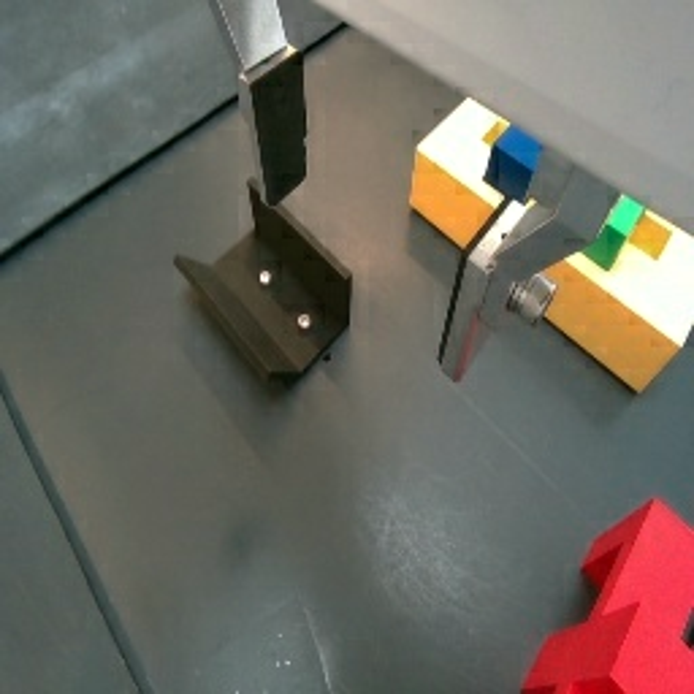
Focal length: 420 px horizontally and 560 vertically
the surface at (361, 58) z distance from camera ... 52.8 cm
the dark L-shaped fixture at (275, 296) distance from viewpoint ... 36.5 cm
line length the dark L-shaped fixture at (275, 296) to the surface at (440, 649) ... 23.4 cm
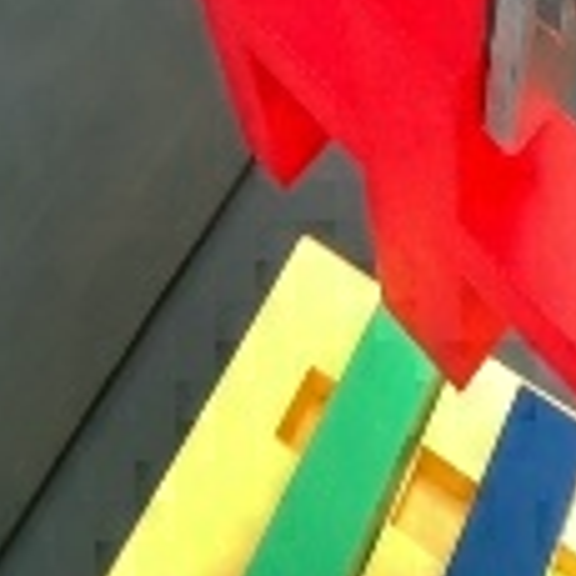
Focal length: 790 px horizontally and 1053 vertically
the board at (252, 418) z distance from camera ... 39.3 cm
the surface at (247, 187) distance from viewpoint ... 51.5 cm
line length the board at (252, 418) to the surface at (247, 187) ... 15.5 cm
